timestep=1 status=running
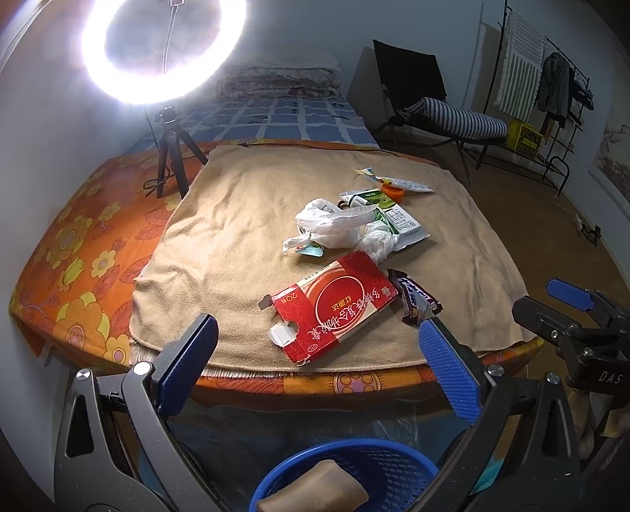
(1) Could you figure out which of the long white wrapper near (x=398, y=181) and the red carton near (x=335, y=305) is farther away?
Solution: The long white wrapper.
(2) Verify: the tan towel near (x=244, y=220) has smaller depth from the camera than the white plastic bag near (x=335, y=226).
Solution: No.
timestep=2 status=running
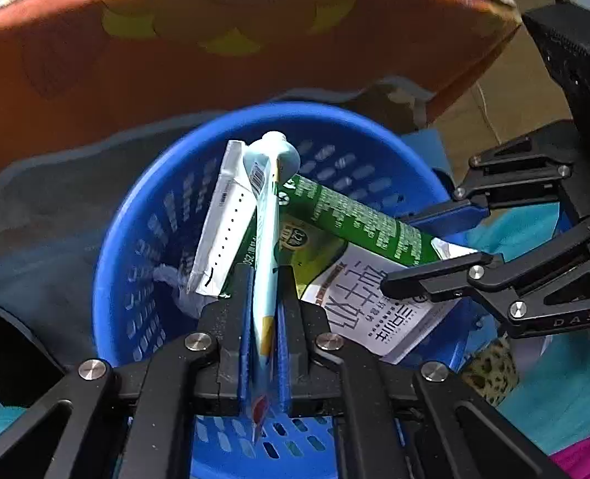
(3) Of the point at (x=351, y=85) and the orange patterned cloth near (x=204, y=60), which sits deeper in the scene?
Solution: The point at (x=351, y=85).
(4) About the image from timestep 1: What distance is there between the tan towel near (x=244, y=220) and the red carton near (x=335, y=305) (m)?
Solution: 0.209 m.
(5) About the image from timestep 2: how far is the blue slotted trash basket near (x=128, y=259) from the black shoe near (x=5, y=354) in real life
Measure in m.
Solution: 0.316 m.
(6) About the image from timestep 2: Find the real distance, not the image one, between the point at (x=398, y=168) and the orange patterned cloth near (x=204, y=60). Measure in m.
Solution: 0.160 m.
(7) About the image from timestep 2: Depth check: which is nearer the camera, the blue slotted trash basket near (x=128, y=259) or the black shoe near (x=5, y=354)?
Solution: The blue slotted trash basket.
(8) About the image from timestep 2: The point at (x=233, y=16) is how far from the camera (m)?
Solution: 0.169 m.
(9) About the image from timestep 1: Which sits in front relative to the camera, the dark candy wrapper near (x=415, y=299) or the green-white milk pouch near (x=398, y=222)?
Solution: The dark candy wrapper.
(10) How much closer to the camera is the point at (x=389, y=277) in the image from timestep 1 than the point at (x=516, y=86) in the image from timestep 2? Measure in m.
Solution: 0.455 m.
